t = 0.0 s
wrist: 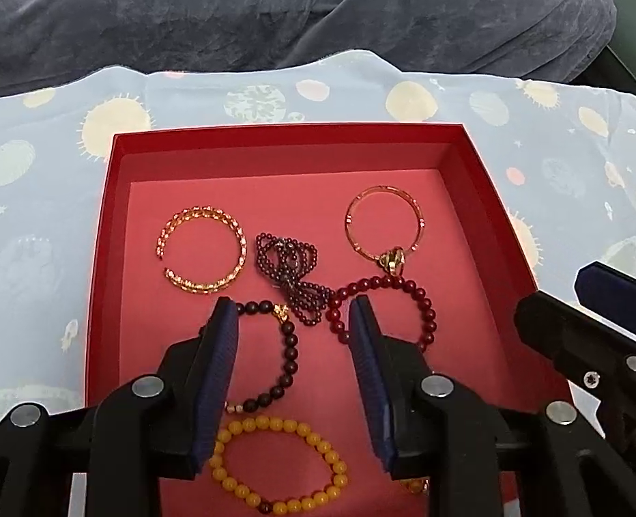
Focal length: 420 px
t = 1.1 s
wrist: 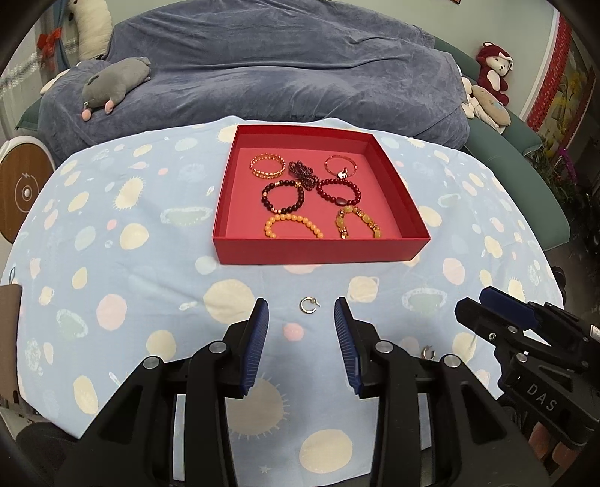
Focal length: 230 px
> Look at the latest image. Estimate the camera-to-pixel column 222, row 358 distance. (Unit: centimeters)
7.2
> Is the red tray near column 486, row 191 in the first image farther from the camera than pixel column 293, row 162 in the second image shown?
Nope.
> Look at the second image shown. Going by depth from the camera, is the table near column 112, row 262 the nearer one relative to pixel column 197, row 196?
Yep.
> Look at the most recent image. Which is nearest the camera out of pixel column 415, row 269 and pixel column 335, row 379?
pixel column 335, row 379
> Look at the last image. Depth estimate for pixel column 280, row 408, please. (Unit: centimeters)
16.9
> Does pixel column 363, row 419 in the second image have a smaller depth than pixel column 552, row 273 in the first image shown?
Yep.
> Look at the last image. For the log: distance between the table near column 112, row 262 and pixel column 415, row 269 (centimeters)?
39.4
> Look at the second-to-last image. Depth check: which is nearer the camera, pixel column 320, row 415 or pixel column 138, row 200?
pixel column 320, row 415
